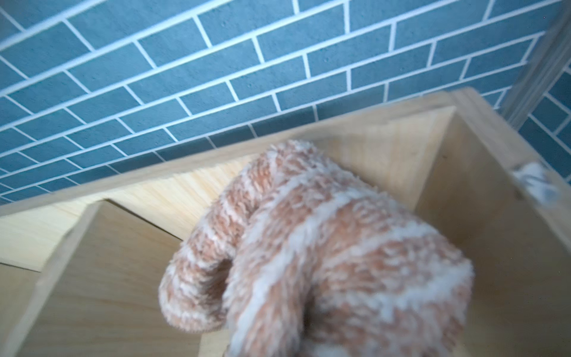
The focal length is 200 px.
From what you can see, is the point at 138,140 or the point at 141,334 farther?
the point at 138,140

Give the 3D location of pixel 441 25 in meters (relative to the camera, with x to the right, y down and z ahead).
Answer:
(0.220, -0.206, 0.281)

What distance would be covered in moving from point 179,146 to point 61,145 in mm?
221

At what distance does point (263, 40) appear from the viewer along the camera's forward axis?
27.9cm

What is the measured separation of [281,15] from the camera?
0.259 m

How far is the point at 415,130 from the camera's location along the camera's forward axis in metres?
0.089

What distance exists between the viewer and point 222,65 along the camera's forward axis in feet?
0.991

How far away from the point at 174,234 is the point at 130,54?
0.928 ft

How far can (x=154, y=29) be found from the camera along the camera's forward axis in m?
0.264

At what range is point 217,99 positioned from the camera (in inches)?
13.52

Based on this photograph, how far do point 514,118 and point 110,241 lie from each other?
62.8 centimetres

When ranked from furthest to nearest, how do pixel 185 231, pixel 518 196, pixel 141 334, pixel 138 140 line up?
pixel 138 140 > pixel 185 231 > pixel 141 334 > pixel 518 196

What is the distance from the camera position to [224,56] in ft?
0.961

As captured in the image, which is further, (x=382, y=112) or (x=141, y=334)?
(x=141, y=334)

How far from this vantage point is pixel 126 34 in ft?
0.871

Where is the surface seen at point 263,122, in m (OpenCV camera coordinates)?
(-0.041, -0.106, 0.383)

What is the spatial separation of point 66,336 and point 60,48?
364 mm
